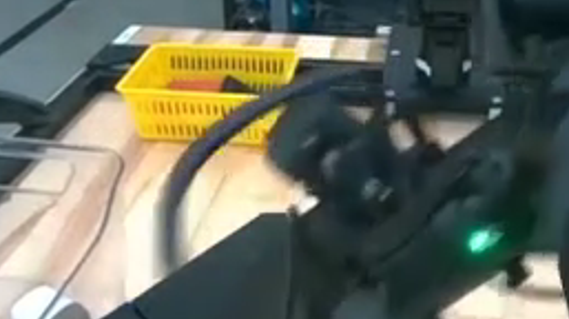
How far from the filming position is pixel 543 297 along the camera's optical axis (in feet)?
1.586

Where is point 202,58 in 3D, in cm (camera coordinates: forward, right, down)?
(75.4, -8.3, -10.5)

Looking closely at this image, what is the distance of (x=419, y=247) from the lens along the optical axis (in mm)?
269

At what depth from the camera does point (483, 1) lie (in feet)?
0.934

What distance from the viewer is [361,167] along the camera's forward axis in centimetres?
27.1

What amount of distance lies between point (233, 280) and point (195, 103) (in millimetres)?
593

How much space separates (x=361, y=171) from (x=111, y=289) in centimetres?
29.8

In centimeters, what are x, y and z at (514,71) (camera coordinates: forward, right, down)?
(25.6, 8.5, -3.2)

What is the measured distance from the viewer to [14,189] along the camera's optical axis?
627 mm

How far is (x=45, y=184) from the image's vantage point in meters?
0.637

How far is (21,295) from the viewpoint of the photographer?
1.688 feet

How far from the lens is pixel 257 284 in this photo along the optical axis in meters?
0.084

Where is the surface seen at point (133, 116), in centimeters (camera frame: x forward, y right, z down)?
(68.8, -13.8, -4.1)

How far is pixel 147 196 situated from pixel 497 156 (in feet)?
1.325

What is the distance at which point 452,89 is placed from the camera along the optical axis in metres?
0.712
